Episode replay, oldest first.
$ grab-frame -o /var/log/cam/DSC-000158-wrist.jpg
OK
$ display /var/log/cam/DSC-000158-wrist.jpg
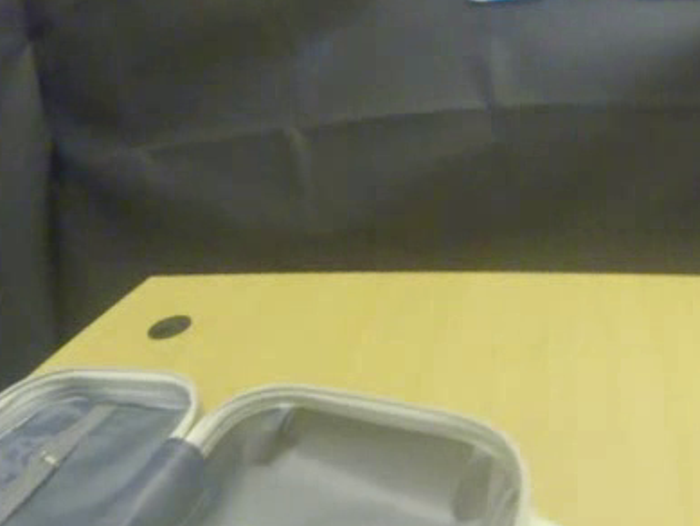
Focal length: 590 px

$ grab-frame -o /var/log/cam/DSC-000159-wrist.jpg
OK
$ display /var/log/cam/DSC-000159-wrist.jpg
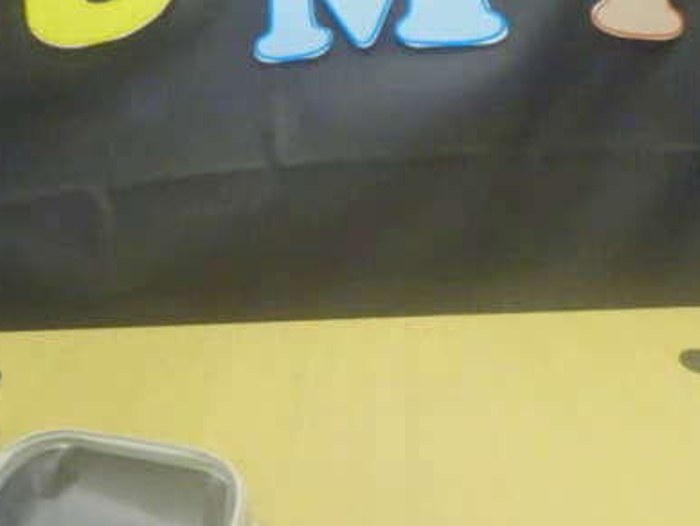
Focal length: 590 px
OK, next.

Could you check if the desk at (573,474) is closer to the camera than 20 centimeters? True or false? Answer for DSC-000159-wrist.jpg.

False

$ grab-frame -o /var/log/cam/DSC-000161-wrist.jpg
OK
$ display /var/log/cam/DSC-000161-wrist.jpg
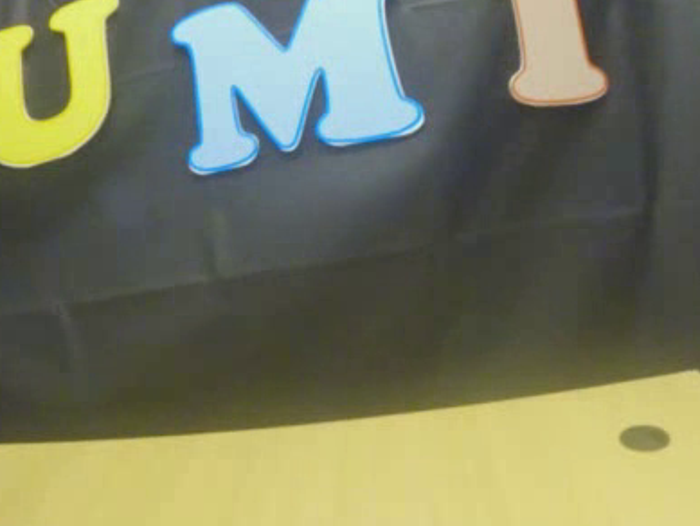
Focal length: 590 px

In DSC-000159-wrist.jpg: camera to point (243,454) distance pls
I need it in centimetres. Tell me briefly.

Seen from the camera, point (243,454) lies at a depth of 46.1 centimeters.

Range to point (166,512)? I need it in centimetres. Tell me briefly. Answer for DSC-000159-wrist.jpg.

Relative to the camera, point (166,512) sits at a depth of 37.5 centimeters.

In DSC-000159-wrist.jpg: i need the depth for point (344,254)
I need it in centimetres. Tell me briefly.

The range from the camera to point (344,254) is 84.3 centimeters.

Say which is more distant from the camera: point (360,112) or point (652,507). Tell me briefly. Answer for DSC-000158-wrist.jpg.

Comparing point (360,112) with point (652,507), the object at greater depth is point (360,112).

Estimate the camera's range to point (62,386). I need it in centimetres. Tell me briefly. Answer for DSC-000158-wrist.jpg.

Point (62,386) has a depth from the camera of 44.4 centimeters.

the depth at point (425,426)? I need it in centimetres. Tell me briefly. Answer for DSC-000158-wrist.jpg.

In camera coordinates, point (425,426) has a depth of 33.1 centimeters.

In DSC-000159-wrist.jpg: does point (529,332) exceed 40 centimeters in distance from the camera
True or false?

True

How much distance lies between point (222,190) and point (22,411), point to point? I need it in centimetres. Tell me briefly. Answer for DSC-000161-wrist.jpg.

Point (22,411) lies at a distance from point (222,190) of about 55.5 centimeters.

